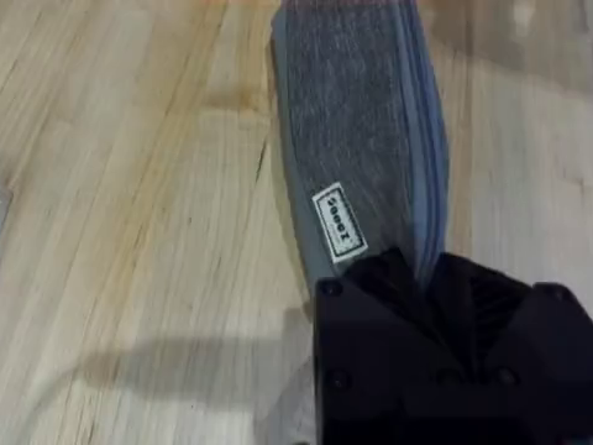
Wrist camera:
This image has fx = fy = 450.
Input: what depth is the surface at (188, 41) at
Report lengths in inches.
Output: 12.4 in
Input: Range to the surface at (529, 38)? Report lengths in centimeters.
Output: 33.6 cm
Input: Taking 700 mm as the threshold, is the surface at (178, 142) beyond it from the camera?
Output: No
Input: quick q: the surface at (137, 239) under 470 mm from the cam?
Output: Yes
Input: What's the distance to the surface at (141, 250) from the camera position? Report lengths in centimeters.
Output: 25.9 cm
